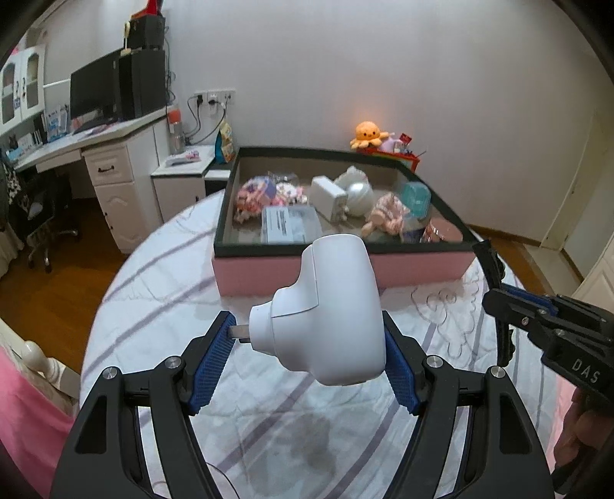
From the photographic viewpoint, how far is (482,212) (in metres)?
1.61

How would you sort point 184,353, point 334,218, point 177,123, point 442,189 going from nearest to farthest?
point 184,353 < point 334,218 < point 177,123 < point 442,189

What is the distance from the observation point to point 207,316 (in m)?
0.18

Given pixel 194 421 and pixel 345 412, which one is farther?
pixel 345 412

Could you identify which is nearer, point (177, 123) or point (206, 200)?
point (206, 200)

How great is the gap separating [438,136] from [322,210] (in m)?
1.45

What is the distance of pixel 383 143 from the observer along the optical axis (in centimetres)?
111.6

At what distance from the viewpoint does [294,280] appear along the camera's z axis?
0.20 metres

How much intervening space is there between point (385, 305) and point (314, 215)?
118mm

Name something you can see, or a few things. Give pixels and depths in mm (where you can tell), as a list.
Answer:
- desk (104, 161)
- white plug adapter (326, 311): 77 mm
- clear plastic case (288, 225)

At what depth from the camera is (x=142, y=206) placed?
96.1 cm

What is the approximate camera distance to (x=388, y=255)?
0.646ft

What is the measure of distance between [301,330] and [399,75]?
148.5cm

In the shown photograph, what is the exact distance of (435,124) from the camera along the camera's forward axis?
1.17 meters

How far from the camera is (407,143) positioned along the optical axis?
1.25 m

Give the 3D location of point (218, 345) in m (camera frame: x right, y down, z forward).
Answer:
(-0.035, 0.039, 0.090)

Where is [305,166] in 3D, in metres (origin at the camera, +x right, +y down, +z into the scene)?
(0.007, -0.139, 0.368)

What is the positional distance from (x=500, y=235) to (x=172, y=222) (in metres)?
2.64
